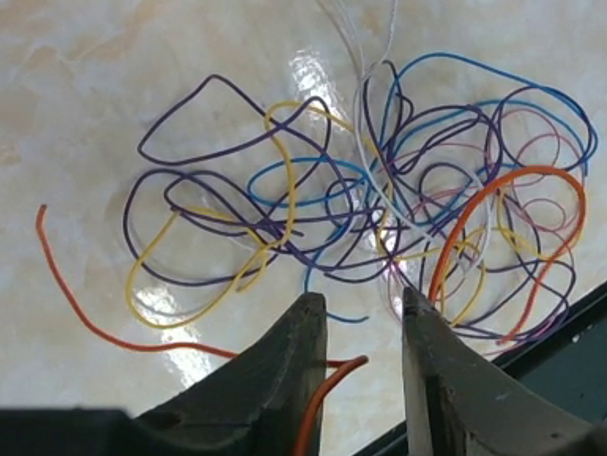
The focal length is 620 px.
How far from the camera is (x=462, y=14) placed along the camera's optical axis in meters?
0.335

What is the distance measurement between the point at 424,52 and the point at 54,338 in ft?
0.767

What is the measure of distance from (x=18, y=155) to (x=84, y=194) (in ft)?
0.102

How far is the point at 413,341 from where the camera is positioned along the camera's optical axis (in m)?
0.108

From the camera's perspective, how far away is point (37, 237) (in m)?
0.282

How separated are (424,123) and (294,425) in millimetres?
274

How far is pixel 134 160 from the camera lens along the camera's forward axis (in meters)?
0.291

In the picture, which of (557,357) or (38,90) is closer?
(38,90)

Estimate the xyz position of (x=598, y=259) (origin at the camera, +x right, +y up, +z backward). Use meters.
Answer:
(0.191, -0.020, -0.382)

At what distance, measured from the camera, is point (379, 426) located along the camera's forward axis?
0.344m

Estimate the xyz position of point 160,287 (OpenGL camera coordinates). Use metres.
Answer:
(-0.068, -0.029, -0.300)

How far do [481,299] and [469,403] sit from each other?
0.290 metres

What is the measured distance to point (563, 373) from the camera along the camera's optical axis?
14.90 inches

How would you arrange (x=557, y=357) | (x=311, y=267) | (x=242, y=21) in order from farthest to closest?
1. (x=557, y=357)
2. (x=311, y=267)
3. (x=242, y=21)

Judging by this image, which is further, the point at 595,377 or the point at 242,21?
the point at 595,377

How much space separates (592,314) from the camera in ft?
1.263

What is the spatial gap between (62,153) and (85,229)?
1.38 inches

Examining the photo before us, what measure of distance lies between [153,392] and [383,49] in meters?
0.209

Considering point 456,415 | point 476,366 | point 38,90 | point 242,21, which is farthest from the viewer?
point 242,21

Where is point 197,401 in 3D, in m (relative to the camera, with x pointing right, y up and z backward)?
(-0.014, -0.023, -0.084)

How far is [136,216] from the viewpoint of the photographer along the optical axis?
11.56 inches

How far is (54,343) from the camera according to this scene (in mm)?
288

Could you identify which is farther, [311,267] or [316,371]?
[311,267]
